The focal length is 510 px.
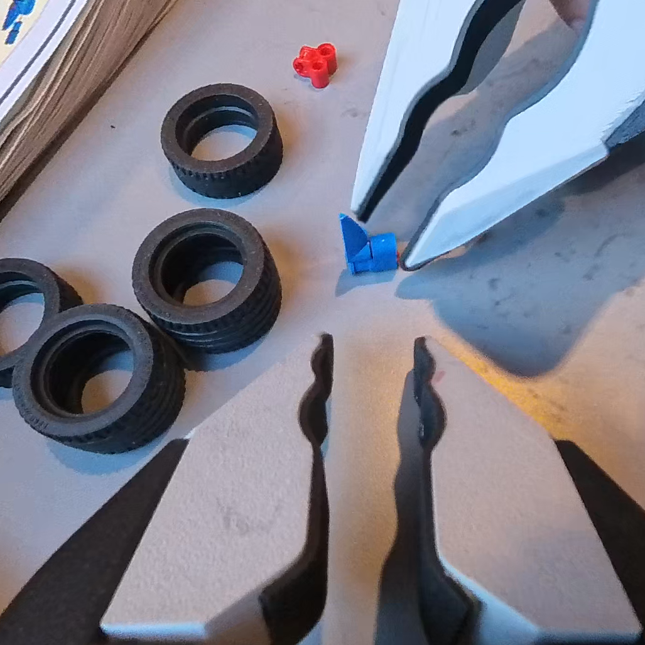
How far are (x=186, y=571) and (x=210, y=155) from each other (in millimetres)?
177

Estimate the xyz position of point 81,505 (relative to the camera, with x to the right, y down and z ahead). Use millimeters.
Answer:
(-74, 58, 159)

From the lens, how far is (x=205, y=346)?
0.167m

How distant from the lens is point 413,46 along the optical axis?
0.147 metres

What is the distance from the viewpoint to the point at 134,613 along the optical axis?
64 mm

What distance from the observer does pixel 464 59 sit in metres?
0.146

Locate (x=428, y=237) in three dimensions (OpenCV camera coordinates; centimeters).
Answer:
(3.4, -2.5, 15.8)

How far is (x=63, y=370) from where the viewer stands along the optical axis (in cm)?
16.7

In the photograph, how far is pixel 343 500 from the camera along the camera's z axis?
0.147 meters

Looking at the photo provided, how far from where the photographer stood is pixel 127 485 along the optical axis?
85mm

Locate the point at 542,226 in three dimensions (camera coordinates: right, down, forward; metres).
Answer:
(0.079, -0.033, 0.179)

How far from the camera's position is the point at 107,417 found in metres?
0.146

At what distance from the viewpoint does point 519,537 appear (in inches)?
2.72
